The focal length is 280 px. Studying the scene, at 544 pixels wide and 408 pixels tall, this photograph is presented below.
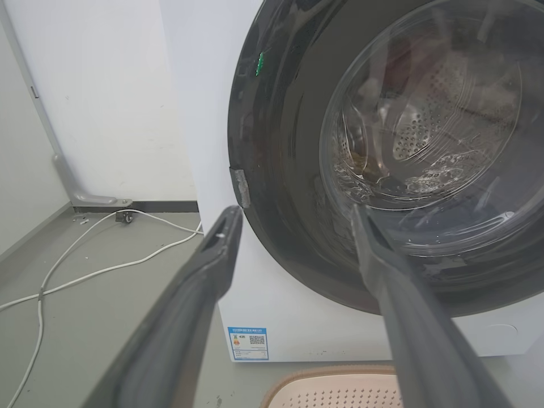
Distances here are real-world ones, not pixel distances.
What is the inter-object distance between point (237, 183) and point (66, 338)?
73.3 cm

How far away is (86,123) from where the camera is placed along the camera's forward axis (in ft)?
3.284

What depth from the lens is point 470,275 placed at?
369 millimetres

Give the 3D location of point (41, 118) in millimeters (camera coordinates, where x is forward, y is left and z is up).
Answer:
(992, 777, 291)

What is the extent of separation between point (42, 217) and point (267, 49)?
1183mm

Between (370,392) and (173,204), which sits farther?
(173,204)

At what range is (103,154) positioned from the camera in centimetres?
107.0

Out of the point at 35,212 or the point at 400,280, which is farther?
the point at 35,212

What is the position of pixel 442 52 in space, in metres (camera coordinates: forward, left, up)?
(0.284, -0.190, 0.171)

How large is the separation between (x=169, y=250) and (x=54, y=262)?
0.381 meters

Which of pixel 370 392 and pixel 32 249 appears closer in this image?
pixel 370 392

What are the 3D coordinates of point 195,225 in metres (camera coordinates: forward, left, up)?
(1.119, 0.293, -0.082)

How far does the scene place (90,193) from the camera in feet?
3.863

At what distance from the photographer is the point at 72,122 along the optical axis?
39.62 inches

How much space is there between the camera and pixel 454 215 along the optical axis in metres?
0.383

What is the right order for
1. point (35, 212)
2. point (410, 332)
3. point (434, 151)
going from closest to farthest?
point (410, 332) < point (434, 151) < point (35, 212)

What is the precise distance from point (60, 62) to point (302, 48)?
3.194 feet

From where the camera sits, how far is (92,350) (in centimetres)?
70.7

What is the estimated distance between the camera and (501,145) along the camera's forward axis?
34.4cm

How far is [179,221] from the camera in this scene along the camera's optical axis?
1.152 metres

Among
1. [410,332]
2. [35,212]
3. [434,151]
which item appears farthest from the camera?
[35,212]

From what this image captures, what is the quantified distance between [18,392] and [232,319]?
532mm

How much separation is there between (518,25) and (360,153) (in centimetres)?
21.0
